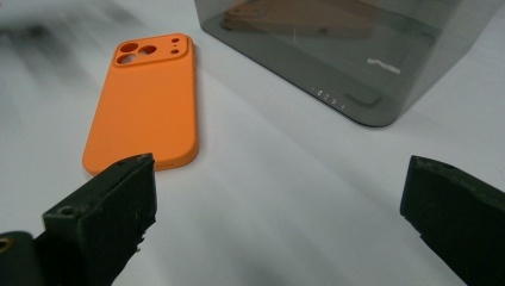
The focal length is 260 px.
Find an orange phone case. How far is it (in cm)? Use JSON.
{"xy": [144, 122], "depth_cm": 18.2}
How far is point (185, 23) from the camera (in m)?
0.290
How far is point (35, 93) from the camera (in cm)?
23.1
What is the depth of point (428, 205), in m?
0.077
